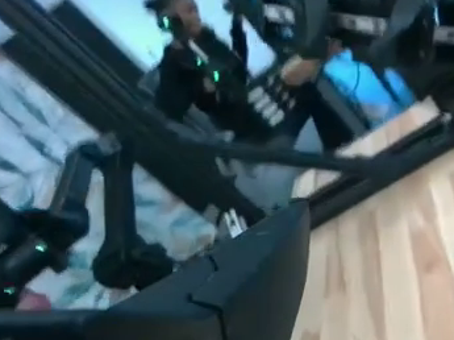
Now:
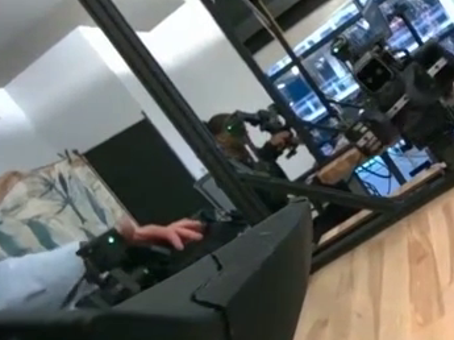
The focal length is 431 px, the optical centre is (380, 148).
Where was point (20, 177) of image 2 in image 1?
out of view
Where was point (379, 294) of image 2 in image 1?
[382, 313]
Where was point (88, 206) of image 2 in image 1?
[21, 107]
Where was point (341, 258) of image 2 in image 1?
[323, 229]
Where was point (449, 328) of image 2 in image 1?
out of view
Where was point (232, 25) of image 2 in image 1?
out of view
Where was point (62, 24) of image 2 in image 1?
out of view
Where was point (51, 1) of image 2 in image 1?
out of view
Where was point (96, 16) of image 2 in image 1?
out of view
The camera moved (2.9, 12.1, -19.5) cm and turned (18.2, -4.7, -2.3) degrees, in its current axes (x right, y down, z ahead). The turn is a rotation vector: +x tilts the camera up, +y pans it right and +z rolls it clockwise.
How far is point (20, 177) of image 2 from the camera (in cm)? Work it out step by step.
Match in image 1: out of view, so can't triangulate
Estimated depth ≈ 250.0 cm
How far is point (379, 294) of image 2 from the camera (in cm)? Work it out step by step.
Match in image 1: (382, 313)
Lens distortion: small
Corrected for the turn = (382, 313) rotated by (-18.2, 4.7, 2.3) degrees = (411, 501)
Disparity in y = 501 − 294 = 207 px
Pixels from centre = 501 − 148 = 353 px
Depth = (focal length × move down − pixels from centre × move ahead) ÷ disparity = (431 × 12.1 − 353 × (-19.5)) ÷ 207 = (5215.1 − (-6883.5)) ÷ 207 = 12098.6 ÷ 207 = 58.4 cm
